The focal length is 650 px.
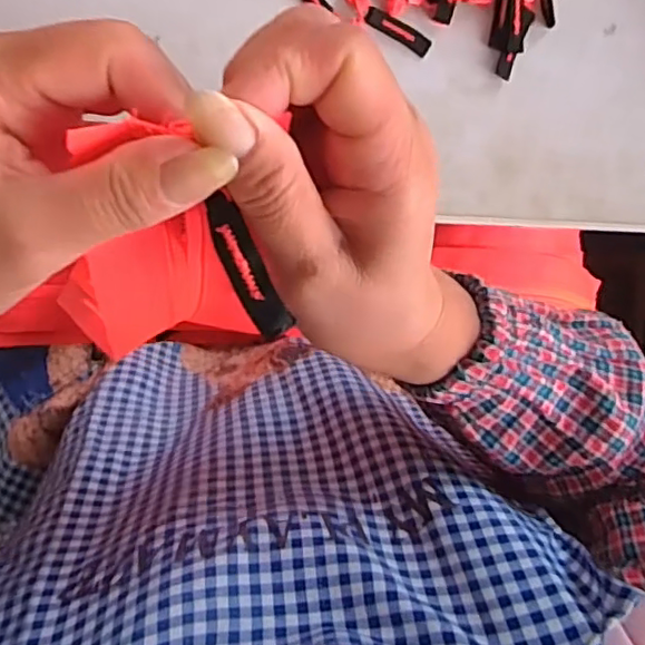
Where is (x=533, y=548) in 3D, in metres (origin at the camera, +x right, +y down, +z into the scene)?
(0.087, 0.093, 0.262)

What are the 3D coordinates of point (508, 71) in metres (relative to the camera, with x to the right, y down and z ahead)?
(0.127, -0.170, 0.446)

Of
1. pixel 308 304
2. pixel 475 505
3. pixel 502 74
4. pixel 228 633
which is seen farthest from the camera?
pixel 502 74

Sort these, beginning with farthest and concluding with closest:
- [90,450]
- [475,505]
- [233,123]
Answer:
[90,450], [475,505], [233,123]

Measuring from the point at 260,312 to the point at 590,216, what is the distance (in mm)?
349

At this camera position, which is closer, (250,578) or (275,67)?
(275,67)

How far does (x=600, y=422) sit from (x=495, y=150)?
236mm

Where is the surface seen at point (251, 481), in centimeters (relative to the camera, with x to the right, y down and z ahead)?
(-3.6, 8.1, 32.3)

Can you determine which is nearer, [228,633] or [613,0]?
[228,633]

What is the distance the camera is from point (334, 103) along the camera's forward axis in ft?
0.587

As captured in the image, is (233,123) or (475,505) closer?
(233,123)

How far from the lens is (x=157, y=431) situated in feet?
1.322

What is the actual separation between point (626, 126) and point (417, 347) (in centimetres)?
31.3

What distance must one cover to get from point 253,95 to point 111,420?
27.7 cm

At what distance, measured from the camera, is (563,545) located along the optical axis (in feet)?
0.920

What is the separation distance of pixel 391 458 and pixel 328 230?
0.519 feet

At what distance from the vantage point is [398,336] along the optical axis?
9.25 inches

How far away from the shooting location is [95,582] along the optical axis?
0.887ft

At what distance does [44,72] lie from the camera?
6.87 inches

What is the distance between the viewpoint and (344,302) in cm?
20.6

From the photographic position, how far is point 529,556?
25.8cm

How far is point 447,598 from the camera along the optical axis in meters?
0.256

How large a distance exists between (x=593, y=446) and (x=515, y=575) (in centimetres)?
7.2
